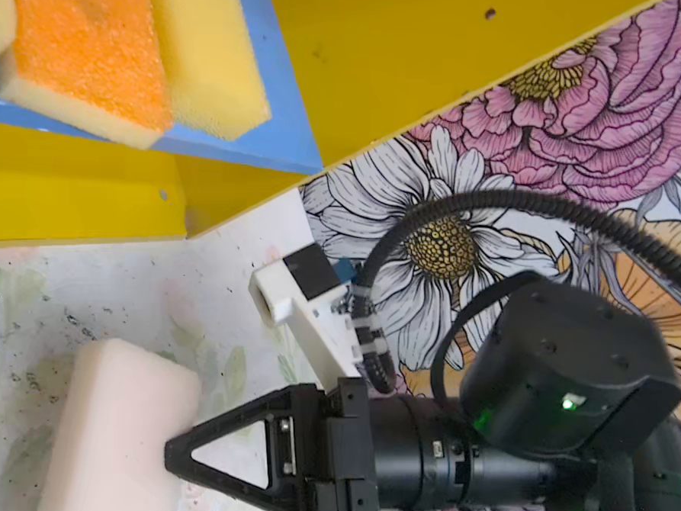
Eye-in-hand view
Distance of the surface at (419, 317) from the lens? 75.5 cm
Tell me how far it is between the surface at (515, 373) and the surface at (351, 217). 54.7 cm
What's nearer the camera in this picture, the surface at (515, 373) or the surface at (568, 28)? The surface at (515, 373)
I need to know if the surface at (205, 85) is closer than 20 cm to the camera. No
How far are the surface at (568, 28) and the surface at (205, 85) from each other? 22.1 cm
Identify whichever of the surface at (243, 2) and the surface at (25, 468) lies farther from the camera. The surface at (243, 2)
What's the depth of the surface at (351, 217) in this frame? 78.0 cm
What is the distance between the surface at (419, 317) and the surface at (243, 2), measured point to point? 49.0 cm
